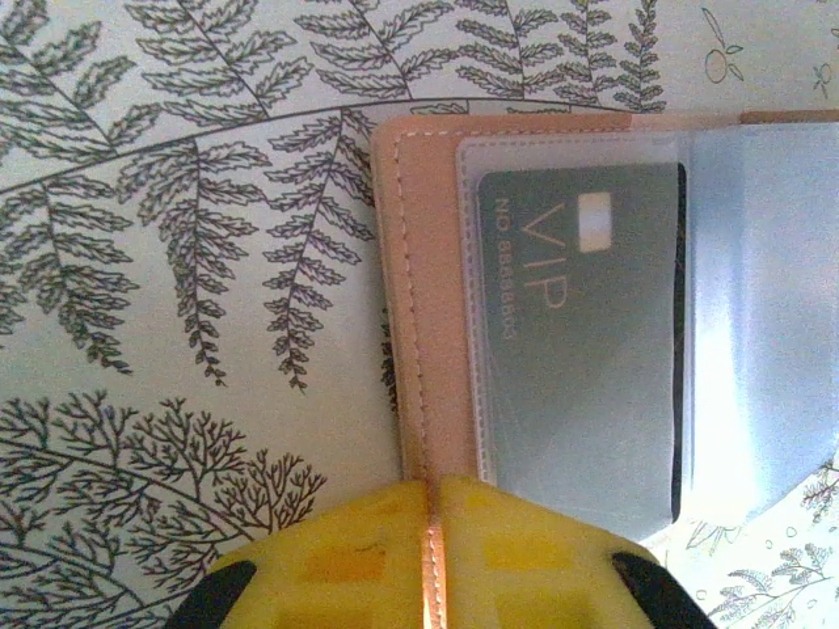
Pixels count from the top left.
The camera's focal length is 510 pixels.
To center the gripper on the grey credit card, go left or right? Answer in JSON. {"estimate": "right"}
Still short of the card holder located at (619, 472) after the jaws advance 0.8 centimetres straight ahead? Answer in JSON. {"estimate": true}
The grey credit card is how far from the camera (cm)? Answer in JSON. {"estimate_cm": 10.0}
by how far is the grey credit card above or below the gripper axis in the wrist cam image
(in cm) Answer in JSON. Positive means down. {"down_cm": -4.1}
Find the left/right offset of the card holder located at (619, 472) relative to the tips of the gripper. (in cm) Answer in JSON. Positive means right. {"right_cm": 4.2}
